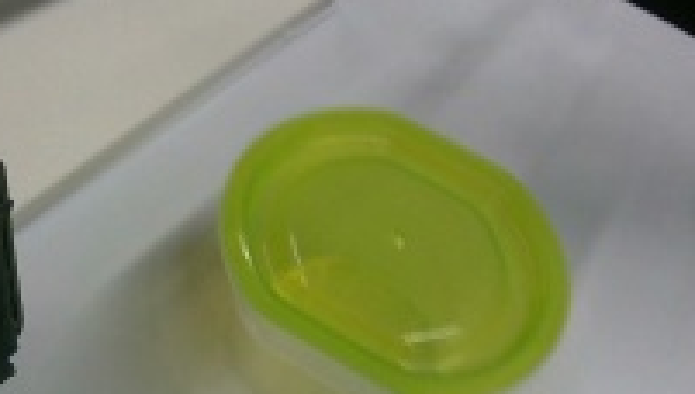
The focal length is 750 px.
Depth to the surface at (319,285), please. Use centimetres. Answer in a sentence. Seen from the camera, the surface at (319,285) lies at a depth of 21.1 cm.
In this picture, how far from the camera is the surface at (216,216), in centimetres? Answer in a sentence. The range from the camera to the surface at (216,216) is 28.5 cm.
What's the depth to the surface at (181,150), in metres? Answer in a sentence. In this image, the depth of the surface at (181,150) is roughly 0.303 m.
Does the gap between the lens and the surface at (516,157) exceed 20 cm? Yes.
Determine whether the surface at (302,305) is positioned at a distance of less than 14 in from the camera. Yes.
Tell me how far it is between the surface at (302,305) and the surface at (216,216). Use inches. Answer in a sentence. The estimated distance from the surface at (216,216) to the surface at (302,305) is 4.0 in.
